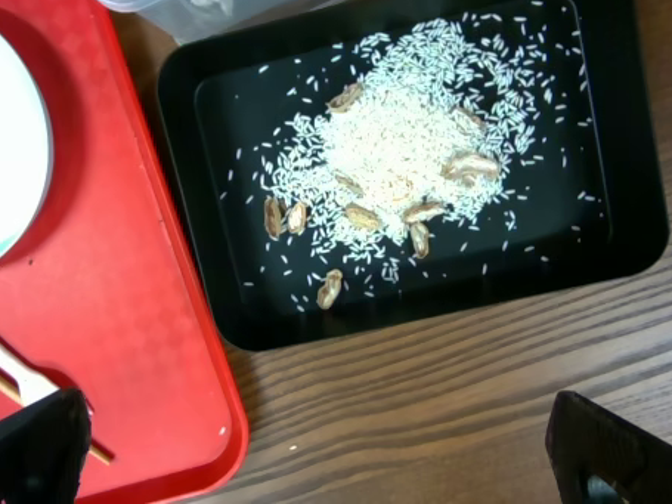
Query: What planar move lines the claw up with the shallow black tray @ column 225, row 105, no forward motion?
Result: Left 0.062m, then up 0.019m.
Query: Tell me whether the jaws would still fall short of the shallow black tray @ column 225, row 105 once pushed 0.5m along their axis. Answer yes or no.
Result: No.
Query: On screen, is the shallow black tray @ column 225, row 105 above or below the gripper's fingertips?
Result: Above.
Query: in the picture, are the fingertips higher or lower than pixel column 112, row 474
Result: Higher.
